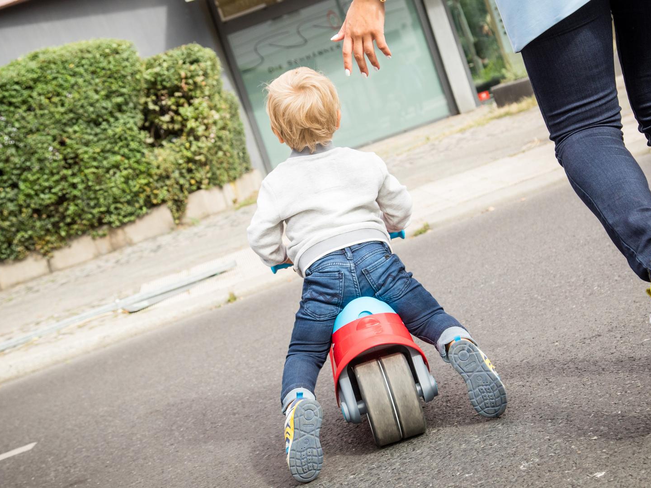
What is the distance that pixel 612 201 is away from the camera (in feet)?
6.16

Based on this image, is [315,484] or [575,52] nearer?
[575,52]

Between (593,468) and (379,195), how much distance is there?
1.30 metres

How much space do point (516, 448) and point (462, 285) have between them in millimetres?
2290

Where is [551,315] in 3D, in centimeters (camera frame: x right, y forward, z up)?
(106, 332, -34)

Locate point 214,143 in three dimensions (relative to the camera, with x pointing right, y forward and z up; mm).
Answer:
(-1502, 9829, 1364)

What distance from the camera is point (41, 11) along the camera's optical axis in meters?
11.5

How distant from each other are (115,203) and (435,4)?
6958 millimetres

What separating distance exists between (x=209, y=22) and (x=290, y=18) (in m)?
1.43

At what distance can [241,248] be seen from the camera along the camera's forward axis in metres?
7.52

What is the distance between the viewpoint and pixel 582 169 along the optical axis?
1.96m

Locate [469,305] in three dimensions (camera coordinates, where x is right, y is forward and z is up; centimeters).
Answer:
(80, 396, -34)

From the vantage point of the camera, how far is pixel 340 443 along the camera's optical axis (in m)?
2.68

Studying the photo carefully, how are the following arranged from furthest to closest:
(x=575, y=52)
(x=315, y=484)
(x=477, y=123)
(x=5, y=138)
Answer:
1. (x=477, y=123)
2. (x=5, y=138)
3. (x=315, y=484)
4. (x=575, y=52)

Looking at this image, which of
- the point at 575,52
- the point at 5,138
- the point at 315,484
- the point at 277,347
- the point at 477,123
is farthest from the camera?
the point at 477,123

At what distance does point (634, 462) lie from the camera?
1.81 meters

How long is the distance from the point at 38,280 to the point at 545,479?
859 centimetres

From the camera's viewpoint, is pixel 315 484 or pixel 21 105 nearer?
pixel 315 484

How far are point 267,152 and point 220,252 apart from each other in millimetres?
5833

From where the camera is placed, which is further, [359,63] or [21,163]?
[21,163]

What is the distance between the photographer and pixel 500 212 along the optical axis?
5.95m

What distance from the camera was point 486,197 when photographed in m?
6.32

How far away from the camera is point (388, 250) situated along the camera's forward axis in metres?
2.71
